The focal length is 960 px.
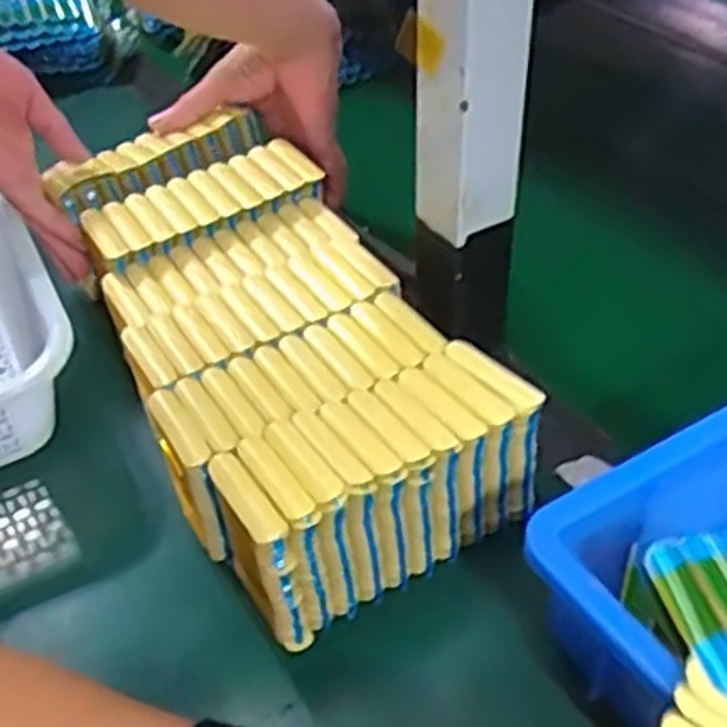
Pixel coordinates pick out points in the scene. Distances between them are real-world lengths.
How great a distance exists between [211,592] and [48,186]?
1.016 ft

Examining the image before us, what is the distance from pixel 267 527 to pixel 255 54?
1.194 feet

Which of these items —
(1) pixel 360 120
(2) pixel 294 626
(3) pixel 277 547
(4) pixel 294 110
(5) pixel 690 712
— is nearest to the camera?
(5) pixel 690 712

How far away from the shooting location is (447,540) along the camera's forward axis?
50.4cm

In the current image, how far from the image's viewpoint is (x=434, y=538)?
1.632ft

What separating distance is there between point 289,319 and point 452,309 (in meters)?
0.10

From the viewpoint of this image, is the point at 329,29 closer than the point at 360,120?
Yes

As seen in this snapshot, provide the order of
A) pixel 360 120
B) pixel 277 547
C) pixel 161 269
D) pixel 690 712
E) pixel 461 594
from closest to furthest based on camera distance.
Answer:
1. pixel 690 712
2. pixel 277 547
3. pixel 461 594
4. pixel 161 269
5. pixel 360 120

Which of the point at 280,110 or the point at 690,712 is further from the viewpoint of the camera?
the point at 280,110

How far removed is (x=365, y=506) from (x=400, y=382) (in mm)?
82

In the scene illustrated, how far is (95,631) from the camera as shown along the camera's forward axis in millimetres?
510

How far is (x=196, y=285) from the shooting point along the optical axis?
579mm

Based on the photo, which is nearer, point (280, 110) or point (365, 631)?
point (365, 631)

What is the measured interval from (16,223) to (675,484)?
1.453 feet

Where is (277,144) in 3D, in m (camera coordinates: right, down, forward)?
(-0.061, -0.153, 0.663)

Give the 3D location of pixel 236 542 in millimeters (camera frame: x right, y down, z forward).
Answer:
(-68, 96, 508)

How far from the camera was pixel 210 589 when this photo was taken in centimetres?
52.2

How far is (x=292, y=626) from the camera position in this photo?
46.9cm

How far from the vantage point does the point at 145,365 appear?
0.52 meters

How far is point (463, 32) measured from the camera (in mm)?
463

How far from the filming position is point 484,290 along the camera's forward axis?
0.58m

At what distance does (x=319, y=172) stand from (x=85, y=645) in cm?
33.1

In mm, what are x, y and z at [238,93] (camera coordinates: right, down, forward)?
(-91, -194, 682)
